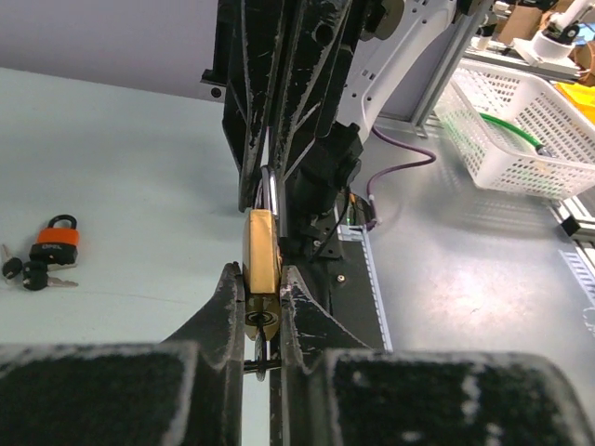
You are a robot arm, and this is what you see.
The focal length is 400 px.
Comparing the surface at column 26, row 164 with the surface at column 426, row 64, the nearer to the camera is the surface at column 26, row 164.
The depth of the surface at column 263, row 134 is 0.170m.
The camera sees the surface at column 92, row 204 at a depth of 0.509m.
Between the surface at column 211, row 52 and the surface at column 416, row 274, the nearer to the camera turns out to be the surface at column 416, row 274.
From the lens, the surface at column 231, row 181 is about 0.604m away.
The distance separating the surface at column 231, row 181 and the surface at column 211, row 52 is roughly 0.286m.
